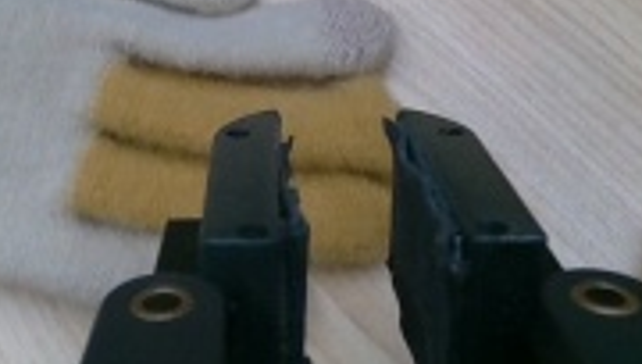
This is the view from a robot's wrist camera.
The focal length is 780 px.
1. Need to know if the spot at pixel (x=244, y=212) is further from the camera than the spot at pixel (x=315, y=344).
no
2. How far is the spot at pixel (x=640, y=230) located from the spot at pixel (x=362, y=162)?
About 59 mm.
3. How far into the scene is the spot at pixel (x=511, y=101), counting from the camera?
Its depth is about 174 mm.
